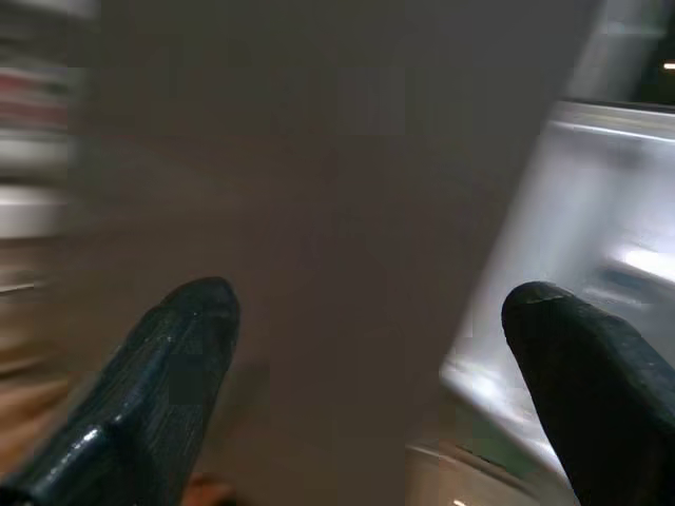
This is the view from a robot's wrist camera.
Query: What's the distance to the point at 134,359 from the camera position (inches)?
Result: around 2.5 in
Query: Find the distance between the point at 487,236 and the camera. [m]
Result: around 0.275 m
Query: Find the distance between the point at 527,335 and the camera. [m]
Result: around 0.090 m
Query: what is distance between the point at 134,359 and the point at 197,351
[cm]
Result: around 1.2 cm
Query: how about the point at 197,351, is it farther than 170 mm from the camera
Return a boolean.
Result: false
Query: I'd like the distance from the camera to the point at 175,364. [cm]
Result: around 6.6 cm
